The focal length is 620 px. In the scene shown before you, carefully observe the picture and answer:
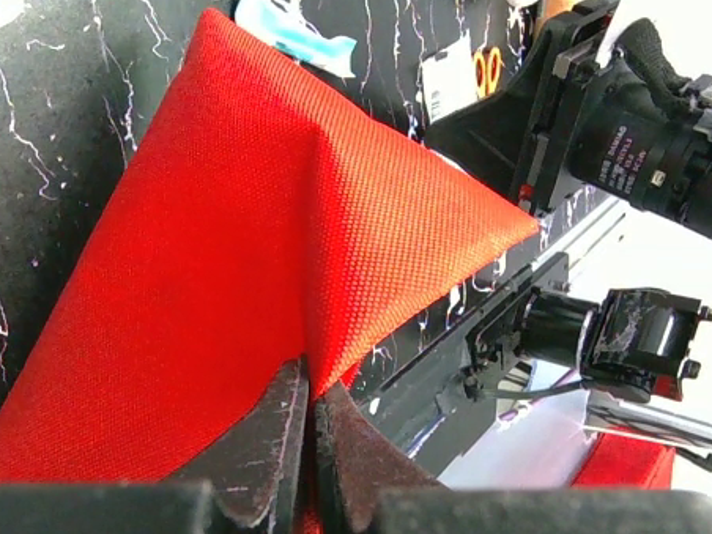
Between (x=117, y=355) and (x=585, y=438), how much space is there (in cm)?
83.4

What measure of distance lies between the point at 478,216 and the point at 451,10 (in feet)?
0.95

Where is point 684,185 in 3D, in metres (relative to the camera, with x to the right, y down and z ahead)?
(0.145, -0.036, 0.283)

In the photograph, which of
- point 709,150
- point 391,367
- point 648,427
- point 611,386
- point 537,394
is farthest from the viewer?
point 648,427

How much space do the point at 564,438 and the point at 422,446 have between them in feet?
1.28

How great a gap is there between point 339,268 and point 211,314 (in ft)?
0.14

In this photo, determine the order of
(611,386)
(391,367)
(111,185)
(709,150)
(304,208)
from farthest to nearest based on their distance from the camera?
1. (611,386)
2. (391,367)
3. (709,150)
4. (111,185)
5. (304,208)

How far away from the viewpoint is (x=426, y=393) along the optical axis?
469mm

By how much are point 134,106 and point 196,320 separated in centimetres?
11.3

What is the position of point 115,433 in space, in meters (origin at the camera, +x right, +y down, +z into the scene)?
(-0.064, 0.045, 0.160)

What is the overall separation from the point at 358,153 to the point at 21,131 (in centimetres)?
12.1

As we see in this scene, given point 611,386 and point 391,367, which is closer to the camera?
point 391,367

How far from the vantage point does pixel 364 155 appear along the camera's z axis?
0.513 ft

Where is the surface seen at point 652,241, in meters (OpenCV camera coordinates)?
(0.366, -0.030, 0.784)

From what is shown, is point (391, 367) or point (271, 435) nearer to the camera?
point (271, 435)

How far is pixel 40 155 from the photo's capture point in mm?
206

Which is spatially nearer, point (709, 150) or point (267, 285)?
point (267, 285)

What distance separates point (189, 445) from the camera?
151mm

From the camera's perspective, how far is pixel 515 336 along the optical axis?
0.56m

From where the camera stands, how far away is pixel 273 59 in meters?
0.18

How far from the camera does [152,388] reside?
0.520 feet

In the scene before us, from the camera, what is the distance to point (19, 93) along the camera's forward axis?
0.20m

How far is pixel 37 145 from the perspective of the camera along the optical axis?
0.20 metres
